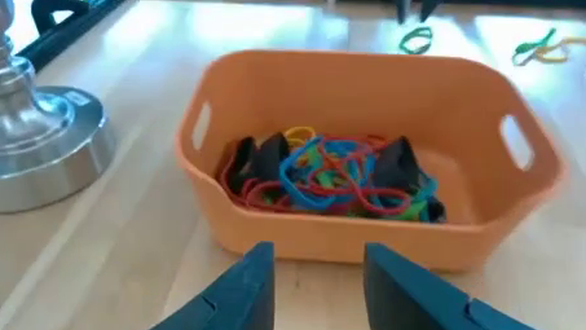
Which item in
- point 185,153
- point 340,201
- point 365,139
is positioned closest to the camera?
point 185,153

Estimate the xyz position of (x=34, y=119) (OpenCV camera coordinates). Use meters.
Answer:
(-0.188, -0.033, 0.294)

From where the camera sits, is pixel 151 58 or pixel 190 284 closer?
pixel 190 284

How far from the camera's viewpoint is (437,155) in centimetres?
34.1

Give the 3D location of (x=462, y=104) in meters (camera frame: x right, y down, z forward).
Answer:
(0.125, -0.045, 0.321)

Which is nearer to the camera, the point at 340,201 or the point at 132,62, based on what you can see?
the point at 340,201

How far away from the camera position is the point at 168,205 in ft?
0.97

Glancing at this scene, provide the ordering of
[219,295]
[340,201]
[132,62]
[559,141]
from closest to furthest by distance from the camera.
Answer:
[219,295] → [340,201] → [559,141] → [132,62]

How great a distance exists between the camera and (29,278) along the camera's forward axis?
24.1cm

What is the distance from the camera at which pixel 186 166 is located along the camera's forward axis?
203 mm

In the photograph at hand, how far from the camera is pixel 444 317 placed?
6.6 centimetres

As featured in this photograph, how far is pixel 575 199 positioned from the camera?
0.31 metres

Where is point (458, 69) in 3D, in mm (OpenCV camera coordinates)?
(118, -68, 310)

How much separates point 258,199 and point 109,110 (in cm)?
20.3

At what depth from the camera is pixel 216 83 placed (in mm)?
295

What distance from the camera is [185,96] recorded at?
0.41 m

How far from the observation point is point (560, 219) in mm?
296

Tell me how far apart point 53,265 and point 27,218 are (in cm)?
5.4

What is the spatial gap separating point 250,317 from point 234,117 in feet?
0.84

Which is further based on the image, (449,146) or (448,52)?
(448,52)

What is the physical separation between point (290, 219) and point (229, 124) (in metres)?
0.12

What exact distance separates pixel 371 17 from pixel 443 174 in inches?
13.04

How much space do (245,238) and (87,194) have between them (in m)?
0.14
